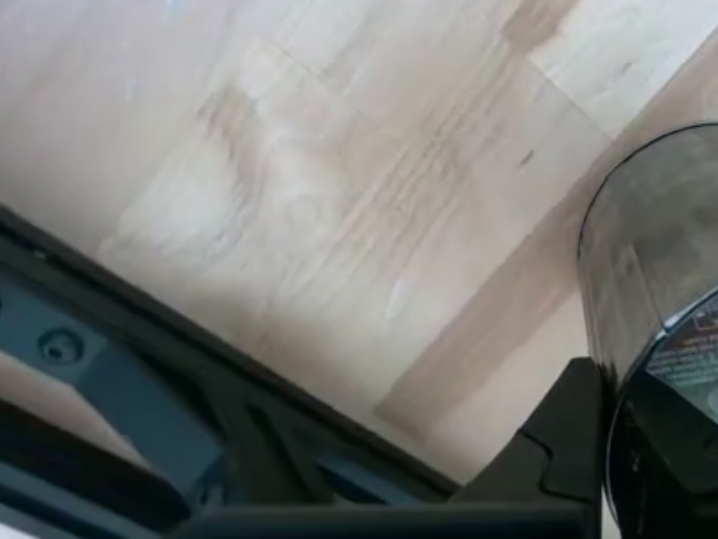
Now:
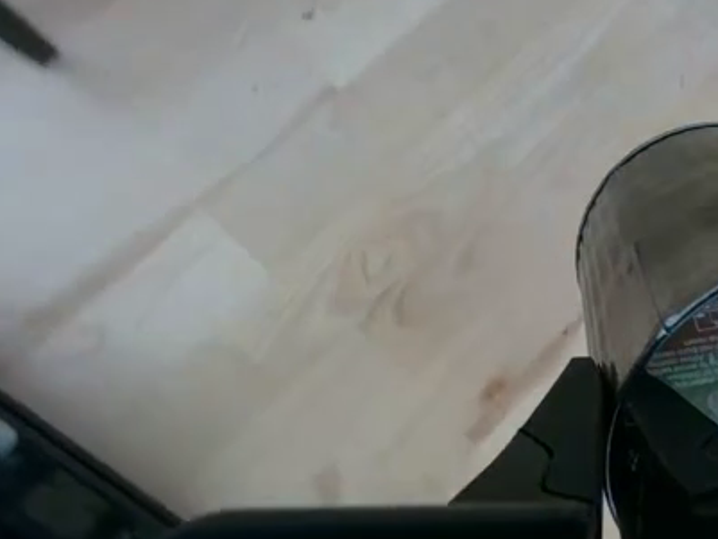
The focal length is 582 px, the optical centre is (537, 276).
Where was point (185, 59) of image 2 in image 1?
out of view
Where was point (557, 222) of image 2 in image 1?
out of view
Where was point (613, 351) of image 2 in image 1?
on the gripper
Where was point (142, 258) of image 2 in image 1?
out of view
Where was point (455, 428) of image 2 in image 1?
[469, 3]
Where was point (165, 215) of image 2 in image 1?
out of view
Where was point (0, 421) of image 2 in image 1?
out of view
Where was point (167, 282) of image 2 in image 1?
out of view
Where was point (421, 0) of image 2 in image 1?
out of view
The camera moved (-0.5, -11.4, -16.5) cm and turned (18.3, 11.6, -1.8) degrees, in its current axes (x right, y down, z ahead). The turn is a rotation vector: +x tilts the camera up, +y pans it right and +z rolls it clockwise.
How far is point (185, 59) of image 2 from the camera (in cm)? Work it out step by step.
Same point in image 1: out of view, so can't triangulate
Estimated depth ≈ 28.1 cm
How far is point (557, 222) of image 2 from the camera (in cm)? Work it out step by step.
Same point in image 1: out of view, so can't triangulate
Estimated depth ≈ 35.6 cm
